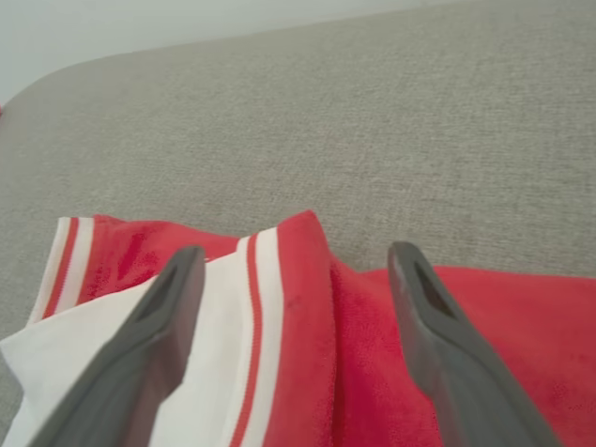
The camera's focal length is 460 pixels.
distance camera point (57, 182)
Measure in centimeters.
33 centimeters, roughly.

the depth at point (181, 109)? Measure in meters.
The depth is 0.33 meters.

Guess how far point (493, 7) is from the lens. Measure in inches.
It's about 11 inches away.

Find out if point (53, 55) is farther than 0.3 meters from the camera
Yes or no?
yes

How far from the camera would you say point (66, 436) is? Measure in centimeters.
That's 6 centimeters.

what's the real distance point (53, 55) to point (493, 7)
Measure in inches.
I get 29 inches.

